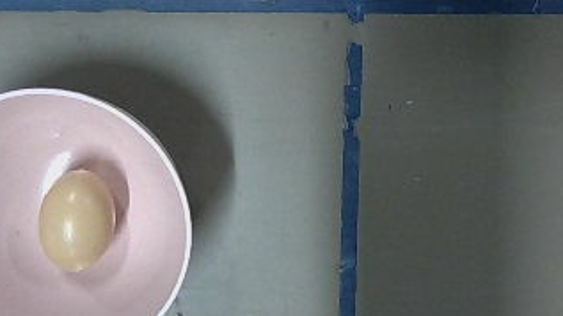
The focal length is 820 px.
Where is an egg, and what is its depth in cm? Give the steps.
Pixel: (77, 219)
Endpoints: (78, 169), (78, 272)
Size in pixels = 272 − 169 = 103 px
Real size ≈ 5.8 cm
Distance from the camera = focal length × real size / size in pixels = 820 × 5.8 / 103 = 46.2 cm
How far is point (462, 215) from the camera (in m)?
0.49
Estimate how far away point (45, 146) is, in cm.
48.2
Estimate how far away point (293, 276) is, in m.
0.50
